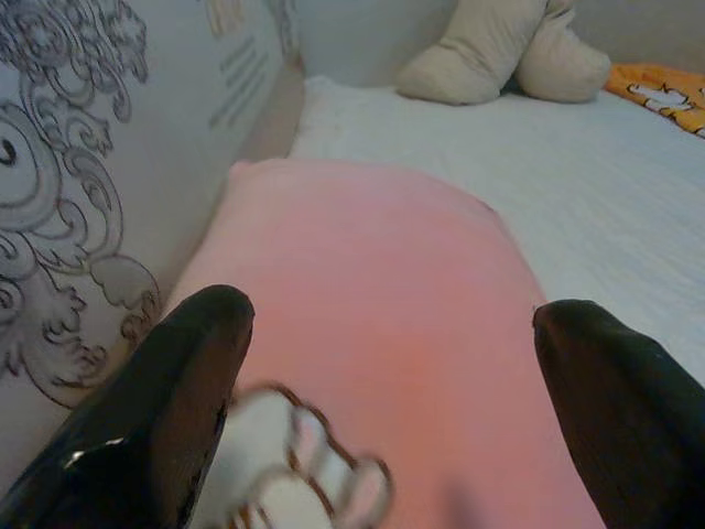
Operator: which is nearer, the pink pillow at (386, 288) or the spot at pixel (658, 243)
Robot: The pink pillow at (386, 288)
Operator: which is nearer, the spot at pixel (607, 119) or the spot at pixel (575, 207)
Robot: The spot at pixel (575, 207)
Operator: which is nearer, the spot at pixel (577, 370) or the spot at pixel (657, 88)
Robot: The spot at pixel (577, 370)
